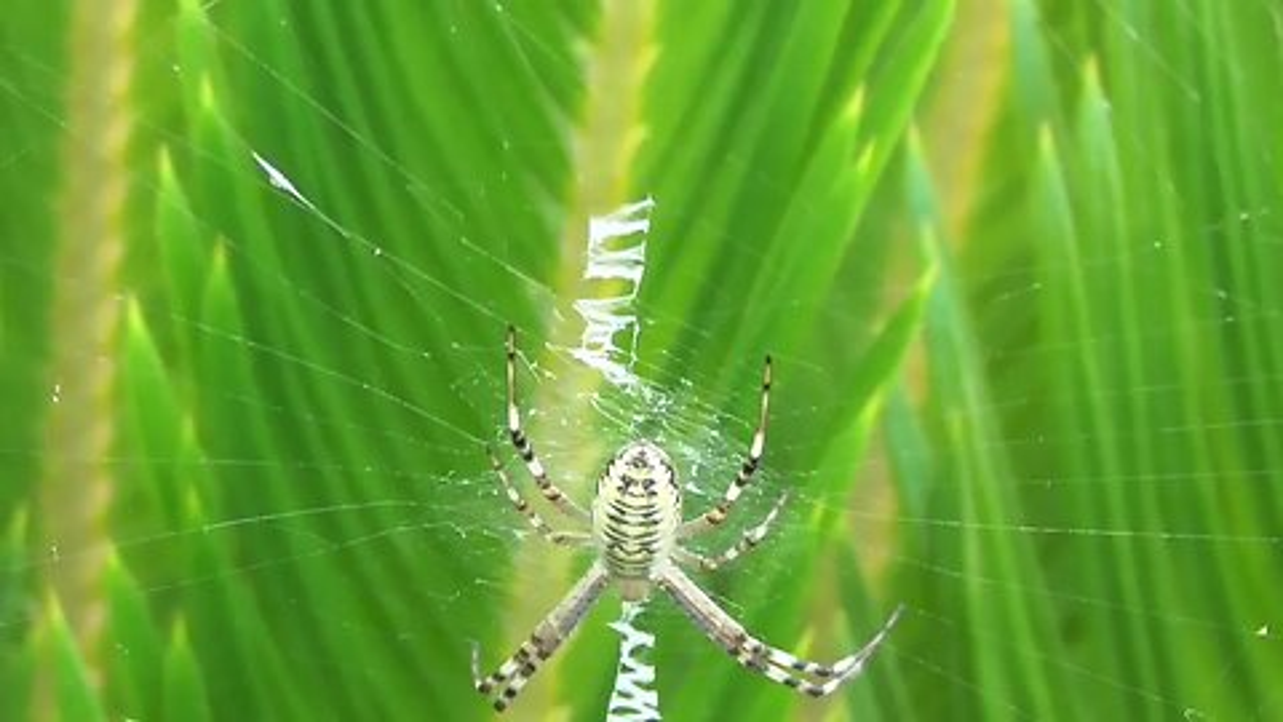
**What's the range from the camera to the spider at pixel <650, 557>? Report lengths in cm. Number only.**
23.2

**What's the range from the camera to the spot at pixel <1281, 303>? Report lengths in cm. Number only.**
16.8

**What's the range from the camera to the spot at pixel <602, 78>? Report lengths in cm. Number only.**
15.6

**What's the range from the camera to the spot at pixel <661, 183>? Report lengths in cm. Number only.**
15.6

